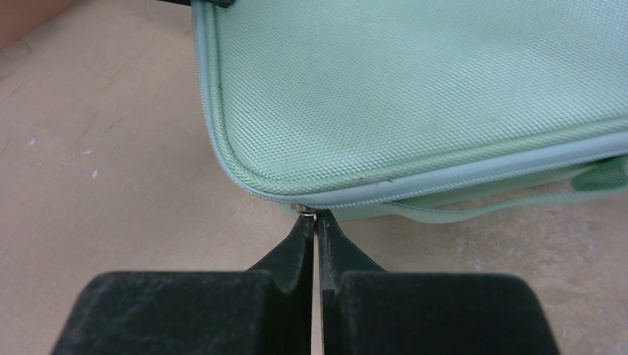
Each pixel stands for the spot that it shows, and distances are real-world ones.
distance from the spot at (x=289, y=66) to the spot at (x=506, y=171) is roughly 98 millimetres
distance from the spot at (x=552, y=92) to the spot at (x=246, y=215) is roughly 180 millimetres
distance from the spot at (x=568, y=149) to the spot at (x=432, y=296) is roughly 122 millimetres
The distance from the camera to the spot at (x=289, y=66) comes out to 140 millimetres.
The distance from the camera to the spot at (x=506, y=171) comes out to 122 millimetres.
